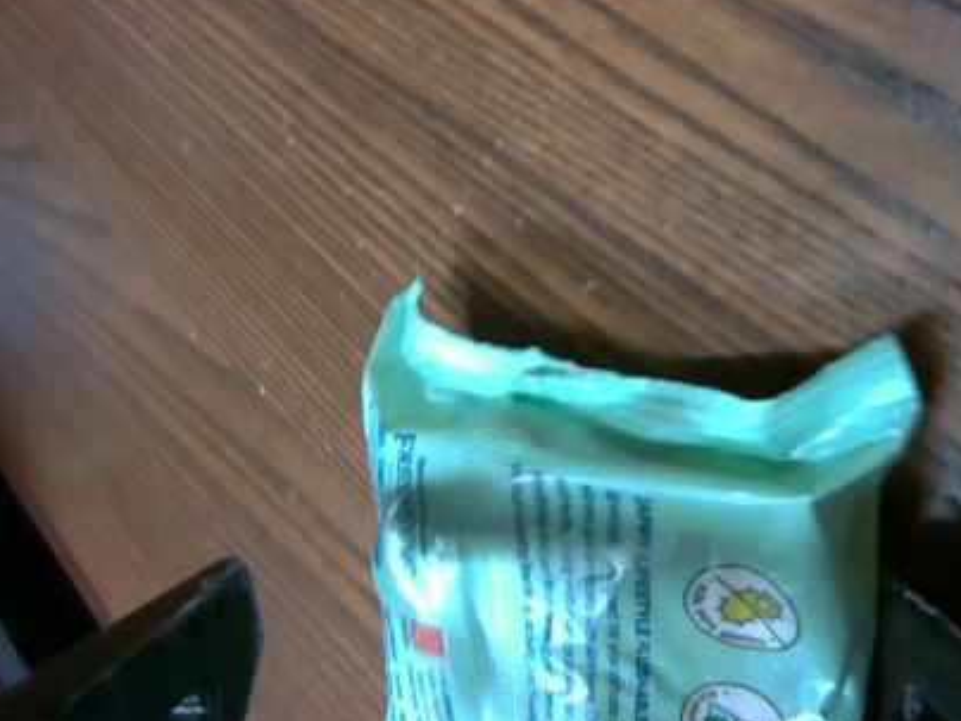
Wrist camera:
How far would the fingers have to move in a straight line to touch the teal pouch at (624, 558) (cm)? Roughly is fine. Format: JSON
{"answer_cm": 1}

